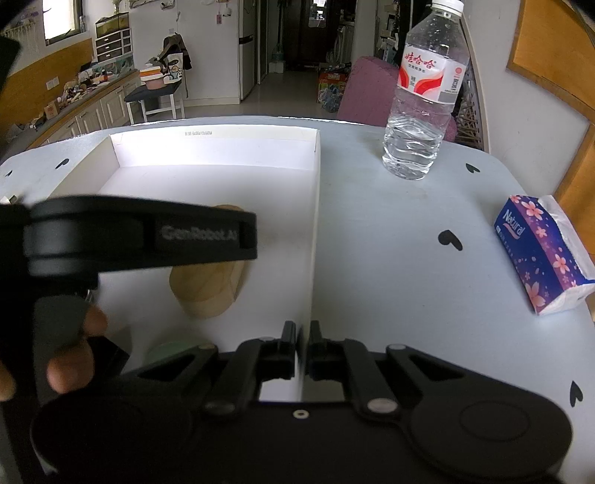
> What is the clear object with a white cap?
It is a plastic water bottle with a red and white label.
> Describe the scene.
A hand-held gripper is over a pale table with dark heart shapes on it, next to an open white box with a tan object inside. A clear plastic bottle and a floral pack of tissues also sit on the table. A counter, a stool and a doorway are visible in the room behind.
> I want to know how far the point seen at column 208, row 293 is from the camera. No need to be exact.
Around 166 millimetres.
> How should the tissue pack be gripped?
Gently by its sides, without crushing it.
